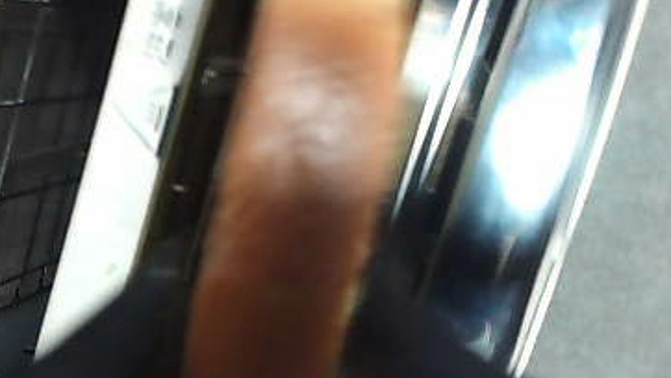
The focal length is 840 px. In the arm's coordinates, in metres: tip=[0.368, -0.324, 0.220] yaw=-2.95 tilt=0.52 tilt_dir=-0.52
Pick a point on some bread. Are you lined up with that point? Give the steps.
Bread: at (290, 214)
Where the gripper would land: (303, 246)
Offset right in the picture ≈ 0.018 m
Offset up in the picture ≈ 0.015 m
Picture right, in the arm's axes = (cos(yaw), sin(yaw)) = (cos(-2.95), sin(-2.95)) = (-0.982, -0.190)
Picture up, in the arm's axes = (-sin(yaw), cos(yaw)) = (0.190, -0.982)
Move = offset right * picture right + offset up * picture up = 0.018 * (-0.982, -0.190) + 0.015 * (0.190, -0.982) = (-0.015, -0.018) m
New position = tip + move = (0.368, -0.324) + (-0.015, -0.018) = (0.353, -0.342) m
Length of the move = sqrt((-0.015)^2 + (-0.018)^2) = 0.023 m
Lined up (within 0.02 m)? 0.023 >= 0.02, so no
